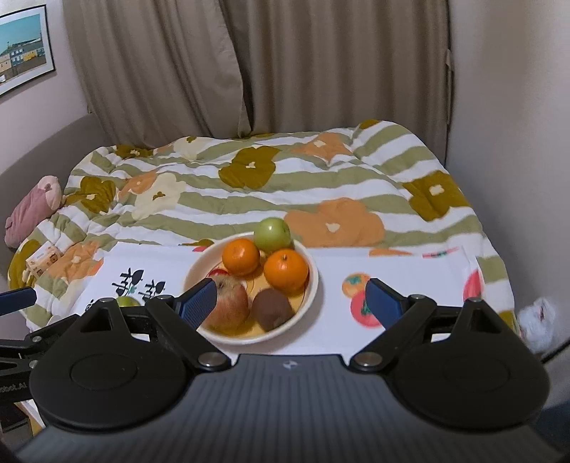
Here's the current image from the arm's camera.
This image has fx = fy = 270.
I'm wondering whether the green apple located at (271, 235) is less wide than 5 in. yes
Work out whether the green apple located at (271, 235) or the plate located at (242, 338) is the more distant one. green apple
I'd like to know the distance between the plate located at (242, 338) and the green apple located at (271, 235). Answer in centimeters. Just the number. 15.2
